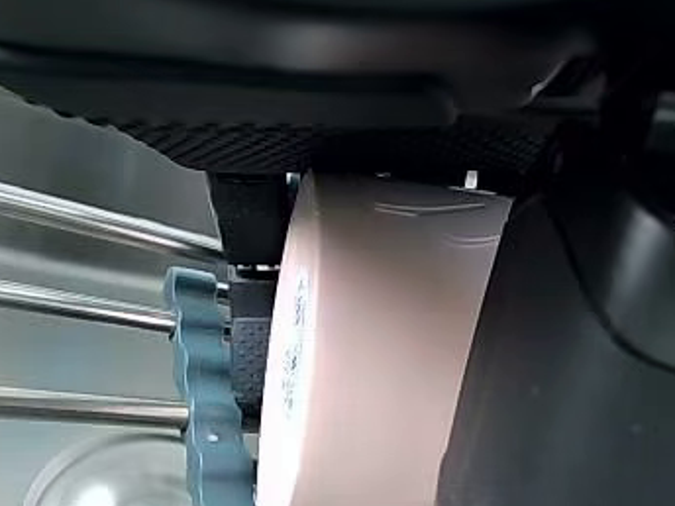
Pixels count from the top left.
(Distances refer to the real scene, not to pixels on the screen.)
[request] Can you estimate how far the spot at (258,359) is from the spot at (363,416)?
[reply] Approximately 7.0 cm
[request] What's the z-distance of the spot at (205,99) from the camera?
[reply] Approximately 6.1 cm
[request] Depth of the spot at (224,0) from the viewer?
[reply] Approximately 4.9 cm
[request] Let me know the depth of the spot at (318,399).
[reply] Approximately 8.2 cm
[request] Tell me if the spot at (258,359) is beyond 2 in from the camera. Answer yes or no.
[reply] Yes
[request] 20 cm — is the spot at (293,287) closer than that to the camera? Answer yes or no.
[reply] Yes
